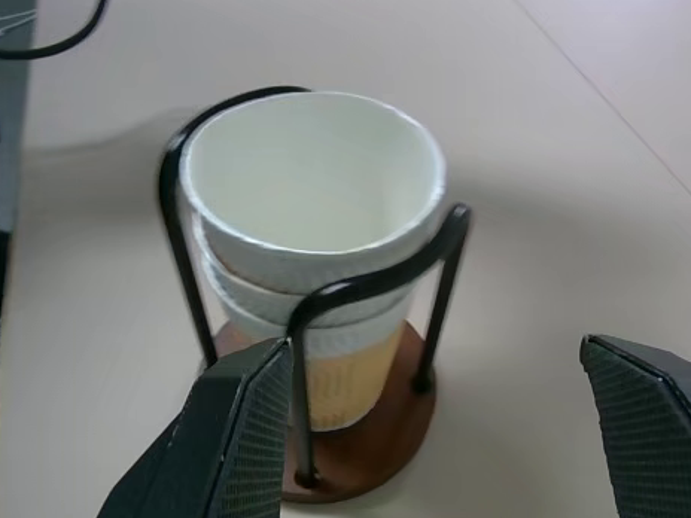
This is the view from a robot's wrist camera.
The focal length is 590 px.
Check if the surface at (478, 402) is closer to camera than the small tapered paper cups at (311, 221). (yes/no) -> No
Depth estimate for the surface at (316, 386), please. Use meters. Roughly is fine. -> Approx. 0.20 m
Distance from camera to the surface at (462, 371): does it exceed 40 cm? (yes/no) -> No
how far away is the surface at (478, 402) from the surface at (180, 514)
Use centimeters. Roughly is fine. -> Approx. 22 cm
